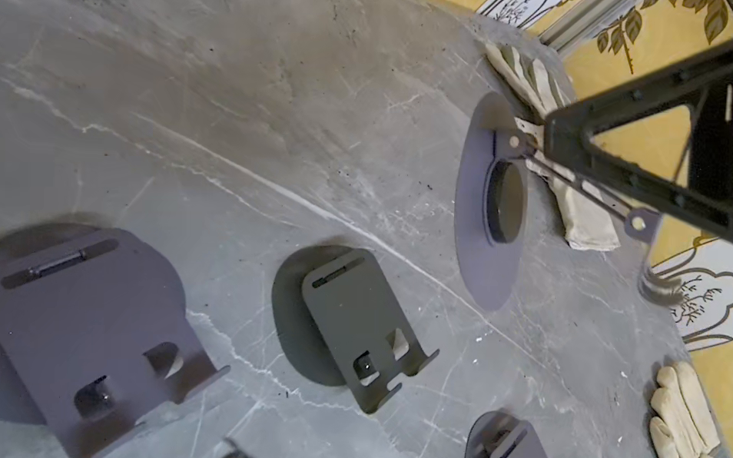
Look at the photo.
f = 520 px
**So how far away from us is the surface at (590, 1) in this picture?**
27.0 inches

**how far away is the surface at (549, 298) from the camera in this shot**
18.5 inches

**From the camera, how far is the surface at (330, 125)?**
15.7 inches

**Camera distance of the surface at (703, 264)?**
24.7 inches

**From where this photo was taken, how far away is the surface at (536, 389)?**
16.3 inches

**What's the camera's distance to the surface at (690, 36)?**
24.2 inches

